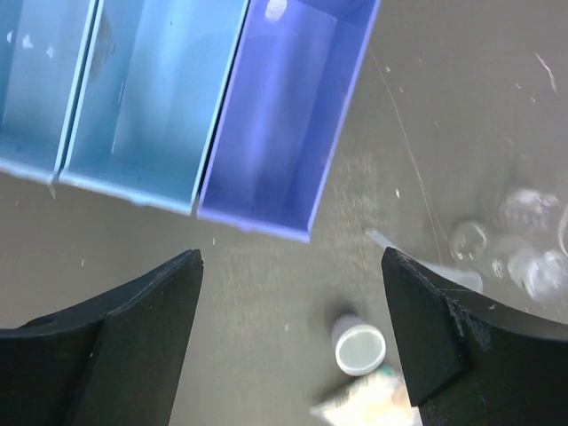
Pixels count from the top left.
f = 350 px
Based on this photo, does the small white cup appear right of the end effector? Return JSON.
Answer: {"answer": true}
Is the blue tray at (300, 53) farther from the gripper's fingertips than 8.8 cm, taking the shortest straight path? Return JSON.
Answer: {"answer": true}
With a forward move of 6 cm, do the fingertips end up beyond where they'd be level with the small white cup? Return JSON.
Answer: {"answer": true}
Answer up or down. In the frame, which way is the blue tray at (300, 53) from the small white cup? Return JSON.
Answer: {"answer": "up"}
